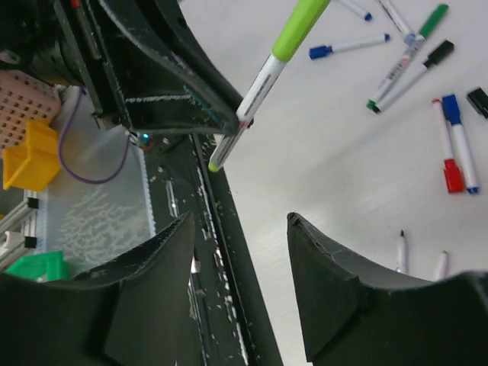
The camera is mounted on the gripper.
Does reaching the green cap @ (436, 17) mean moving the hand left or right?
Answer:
right
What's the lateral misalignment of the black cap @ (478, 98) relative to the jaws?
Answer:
23.7cm to the right
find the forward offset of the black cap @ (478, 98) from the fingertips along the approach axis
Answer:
roughly 17.0cm
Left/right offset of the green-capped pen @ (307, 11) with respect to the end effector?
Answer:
2.9cm to the right
